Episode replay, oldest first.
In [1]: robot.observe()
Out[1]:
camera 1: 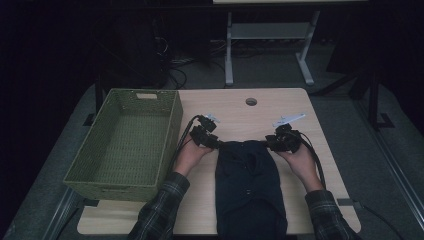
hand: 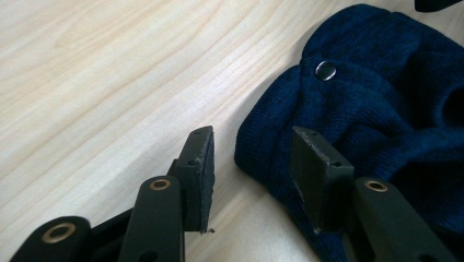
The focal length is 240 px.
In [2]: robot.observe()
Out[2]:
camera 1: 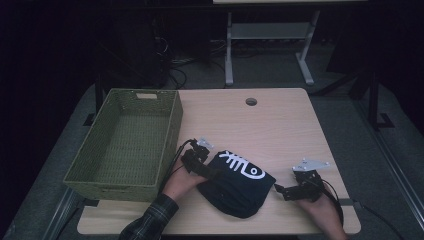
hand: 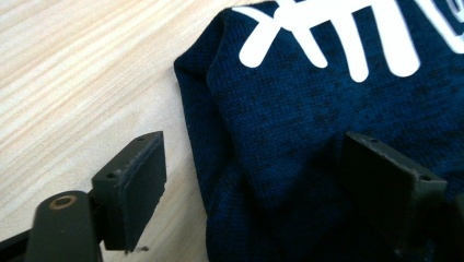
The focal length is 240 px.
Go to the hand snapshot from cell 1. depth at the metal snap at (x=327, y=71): 14.7 cm
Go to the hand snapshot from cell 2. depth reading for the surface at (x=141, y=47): 14.0 cm
